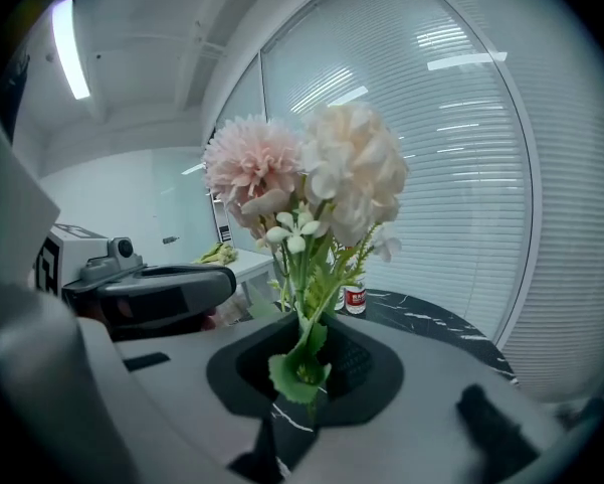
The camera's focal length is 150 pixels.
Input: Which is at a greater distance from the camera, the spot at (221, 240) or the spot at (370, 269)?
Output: the spot at (221, 240)
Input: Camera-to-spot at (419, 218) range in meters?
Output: about 0.4 metres
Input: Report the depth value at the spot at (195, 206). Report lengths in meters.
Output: about 2.2 metres
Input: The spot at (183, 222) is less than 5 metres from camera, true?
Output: yes
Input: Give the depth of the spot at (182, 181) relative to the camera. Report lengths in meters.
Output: about 2.0 metres
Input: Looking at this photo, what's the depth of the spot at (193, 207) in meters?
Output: about 2.2 metres
